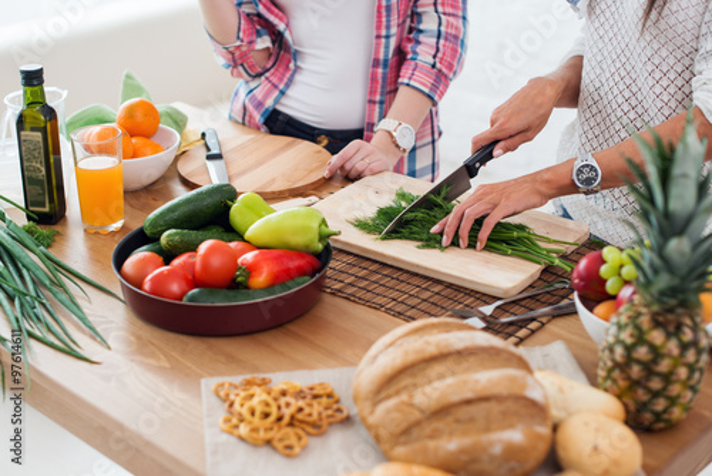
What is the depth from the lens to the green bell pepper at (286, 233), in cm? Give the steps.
Edges: (253, 223), (339, 234)
Physical span across the line of sight ≈ 15.4 cm
Span in the image = sqrt((339 - 253)^2 + (234 - 223)^2) = 87 px
Focal length ≈ 720 px
Distance from the camera = focal length * physical span / span in the image = 720 * 15.4 / 87 = 127.4 cm
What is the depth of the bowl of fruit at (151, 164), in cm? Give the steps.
Edges: (123, 186), (179, 134)
Physical span across the line of sight ≈ 17.9 cm
Span in the image = sqrt((179 - 123)^2 + (186 - 134)^2) = 76 px
Distance from the camera = focal length * physical span / span in the image = 720 * 17.9 / 76 = 169.6 cm
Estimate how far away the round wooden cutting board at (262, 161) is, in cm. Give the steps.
Edges: (178, 158), (324, 181)
Physical span across the line of sight ≈ 37.7 cm
Span in the image = sqrt((324 - 178)^2 + (181 - 158)^2) = 148 px
Distance from the camera = focal length * physical span / span in the image = 720 * 37.7 / 148 = 183.4 cm
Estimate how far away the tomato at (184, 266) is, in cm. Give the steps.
Edges: (192, 251), (192, 278)
Physical span across the line of sight ≈ 4.5 cm
Span in the image = 278 - 251 = 27 px
Distance from the camera = focal length * physical span / span in the image = 720 * 4.5 / 27 = 120.0 cm
